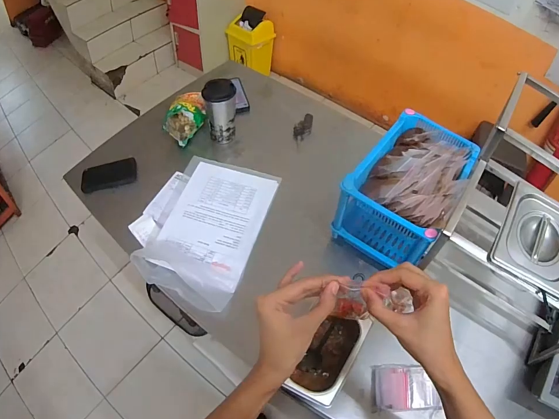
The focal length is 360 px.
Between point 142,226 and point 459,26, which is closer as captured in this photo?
point 142,226

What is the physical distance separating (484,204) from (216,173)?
2.290ft

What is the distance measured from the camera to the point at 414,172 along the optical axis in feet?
2.120

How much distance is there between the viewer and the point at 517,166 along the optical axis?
1.286m

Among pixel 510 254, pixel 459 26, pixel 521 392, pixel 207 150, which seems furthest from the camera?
pixel 459 26

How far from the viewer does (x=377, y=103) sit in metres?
2.019

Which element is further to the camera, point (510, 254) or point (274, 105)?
point (274, 105)

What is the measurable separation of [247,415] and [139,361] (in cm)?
120.0

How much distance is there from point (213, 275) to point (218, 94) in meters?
0.434

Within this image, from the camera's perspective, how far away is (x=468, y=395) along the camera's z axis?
298 millimetres

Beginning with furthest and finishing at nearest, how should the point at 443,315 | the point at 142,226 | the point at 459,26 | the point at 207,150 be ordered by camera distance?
the point at 459,26 → the point at 207,150 → the point at 142,226 → the point at 443,315

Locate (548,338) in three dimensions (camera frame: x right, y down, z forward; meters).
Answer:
(0.579, 0.304, 0.587)

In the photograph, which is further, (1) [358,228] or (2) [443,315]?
(1) [358,228]

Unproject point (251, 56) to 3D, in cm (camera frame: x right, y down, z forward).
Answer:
(-19.9, -98.3, 215.8)

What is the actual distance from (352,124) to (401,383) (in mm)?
702

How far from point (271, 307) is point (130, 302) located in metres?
1.345

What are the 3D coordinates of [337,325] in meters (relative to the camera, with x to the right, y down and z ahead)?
(0.102, 0.216, 0.630)

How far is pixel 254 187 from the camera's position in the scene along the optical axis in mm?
851

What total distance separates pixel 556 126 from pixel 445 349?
149.7cm

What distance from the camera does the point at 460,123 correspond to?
158.5 centimetres

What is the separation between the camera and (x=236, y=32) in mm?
2127

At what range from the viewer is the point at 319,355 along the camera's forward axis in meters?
0.589

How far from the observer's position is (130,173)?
0.872 meters
